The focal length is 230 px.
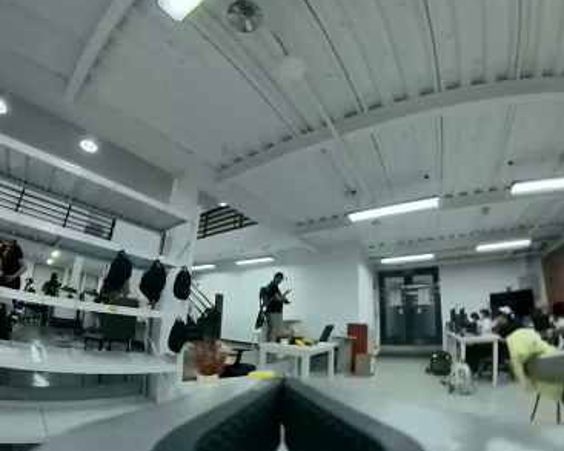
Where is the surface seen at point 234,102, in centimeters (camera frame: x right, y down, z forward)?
(-43.7, -116.8, 208.5)

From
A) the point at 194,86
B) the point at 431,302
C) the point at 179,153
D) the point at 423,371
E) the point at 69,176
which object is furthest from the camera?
the point at 431,302

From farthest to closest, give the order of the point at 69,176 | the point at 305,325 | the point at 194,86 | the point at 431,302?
the point at 431,302 > the point at 305,325 > the point at 194,86 > the point at 69,176

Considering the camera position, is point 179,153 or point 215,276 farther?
point 215,276

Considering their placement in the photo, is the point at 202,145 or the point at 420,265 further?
the point at 420,265

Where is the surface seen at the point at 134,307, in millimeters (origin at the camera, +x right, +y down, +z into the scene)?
(-1427, 746, 1899)

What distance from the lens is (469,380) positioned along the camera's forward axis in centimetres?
214.8

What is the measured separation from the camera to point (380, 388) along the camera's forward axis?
9.385 feet

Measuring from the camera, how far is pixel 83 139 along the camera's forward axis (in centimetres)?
341.9

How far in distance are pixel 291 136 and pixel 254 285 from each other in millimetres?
4356

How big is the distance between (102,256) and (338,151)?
102.75 inches

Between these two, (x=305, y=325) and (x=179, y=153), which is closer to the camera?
(x=179, y=153)

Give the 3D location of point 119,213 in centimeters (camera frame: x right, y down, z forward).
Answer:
(-148.2, -15.5, 187.3)

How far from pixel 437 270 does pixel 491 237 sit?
1.920 m

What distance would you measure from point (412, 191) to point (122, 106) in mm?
3795

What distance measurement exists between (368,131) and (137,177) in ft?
13.970

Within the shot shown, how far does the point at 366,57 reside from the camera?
1.616 meters

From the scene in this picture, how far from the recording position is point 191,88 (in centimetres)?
191.7

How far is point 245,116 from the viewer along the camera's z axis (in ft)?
7.377

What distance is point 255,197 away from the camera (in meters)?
3.712

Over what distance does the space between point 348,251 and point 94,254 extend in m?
4.655

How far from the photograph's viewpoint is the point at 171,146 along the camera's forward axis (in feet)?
8.220

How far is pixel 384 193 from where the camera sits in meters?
3.348
